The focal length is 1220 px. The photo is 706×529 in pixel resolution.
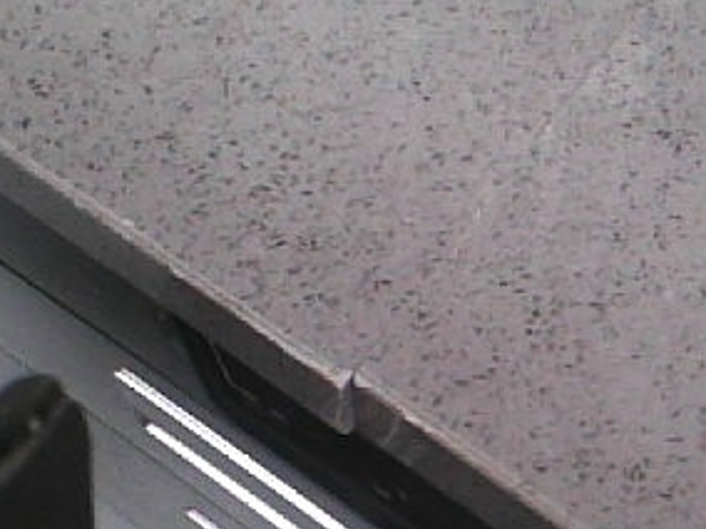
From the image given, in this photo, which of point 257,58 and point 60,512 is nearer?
point 60,512

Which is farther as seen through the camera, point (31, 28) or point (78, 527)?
point (31, 28)

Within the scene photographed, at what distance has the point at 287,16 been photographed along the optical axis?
37.0 cm

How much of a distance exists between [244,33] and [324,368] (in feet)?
0.36

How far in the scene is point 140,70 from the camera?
14.25 inches

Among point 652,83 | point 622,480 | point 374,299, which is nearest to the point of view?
point 622,480

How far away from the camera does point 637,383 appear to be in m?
0.32

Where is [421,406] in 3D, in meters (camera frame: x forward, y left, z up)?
(0.315, -0.017, -0.035)

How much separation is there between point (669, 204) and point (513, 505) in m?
0.10

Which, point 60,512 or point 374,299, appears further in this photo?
point 374,299

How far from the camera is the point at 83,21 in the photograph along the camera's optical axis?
0.37 meters

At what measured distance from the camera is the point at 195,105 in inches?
14.03

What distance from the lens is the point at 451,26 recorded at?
0.37 metres

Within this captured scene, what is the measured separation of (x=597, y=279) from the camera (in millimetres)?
329

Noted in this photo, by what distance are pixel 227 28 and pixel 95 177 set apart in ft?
0.20

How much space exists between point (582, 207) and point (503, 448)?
0.07 meters

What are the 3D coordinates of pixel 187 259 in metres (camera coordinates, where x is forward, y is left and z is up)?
(0.334, 0.044, 0.002)

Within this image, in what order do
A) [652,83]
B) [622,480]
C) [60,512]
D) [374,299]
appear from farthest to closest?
[652,83] → [374,299] → [622,480] → [60,512]

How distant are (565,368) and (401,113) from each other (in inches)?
3.51

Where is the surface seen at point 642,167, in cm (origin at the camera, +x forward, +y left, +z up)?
(34.4, -8.3, 2.7)

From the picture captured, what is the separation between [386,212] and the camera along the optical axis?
340 mm

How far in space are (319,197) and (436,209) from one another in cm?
3.3

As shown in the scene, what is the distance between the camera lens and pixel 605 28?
36.6 cm
